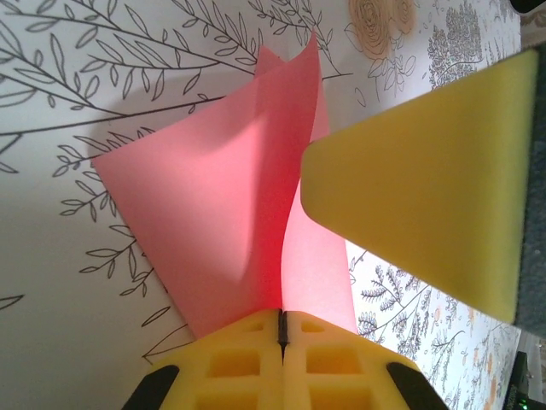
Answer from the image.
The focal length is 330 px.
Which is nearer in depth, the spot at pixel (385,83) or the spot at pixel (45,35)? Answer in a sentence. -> In the depth comparison of the spot at pixel (385,83) and the spot at pixel (45,35), the closer one is the spot at pixel (45,35).
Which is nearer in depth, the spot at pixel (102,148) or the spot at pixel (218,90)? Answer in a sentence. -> In the depth comparison of the spot at pixel (102,148) and the spot at pixel (218,90), the closer one is the spot at pixel (102,148).
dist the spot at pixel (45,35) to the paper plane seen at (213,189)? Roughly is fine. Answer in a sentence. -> The distance separating the spot at pixel (45,35) and the paper plane seen at (213,189) is roughly 5cm.
